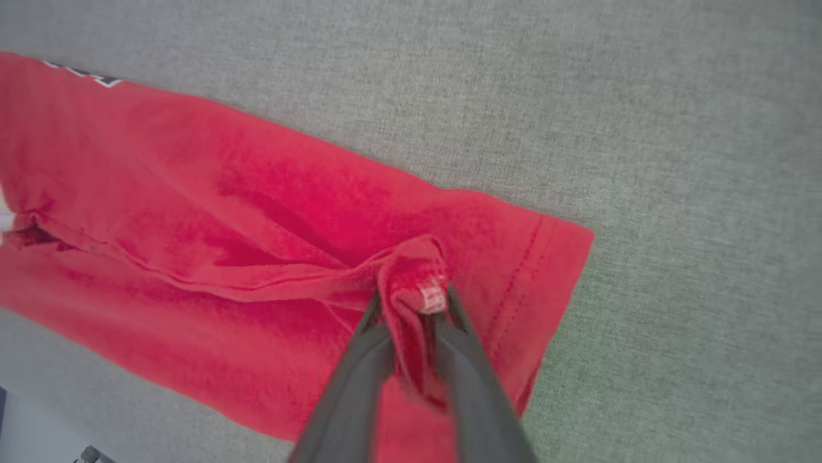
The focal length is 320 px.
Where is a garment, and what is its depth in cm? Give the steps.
Pixel: (207, 243)
Edge pixels: (208, 405), (300, 134)
Size in the image = sqrt((300 - 208)**2 + (405 - 134)**2) = 286 px
Real size ~ 12.5 cm
Depth = focal length * real size / size in the image = 320 * 12.5 / 286 = 14.0 cm
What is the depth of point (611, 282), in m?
0.11
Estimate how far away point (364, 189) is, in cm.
12.0
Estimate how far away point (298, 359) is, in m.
0.13
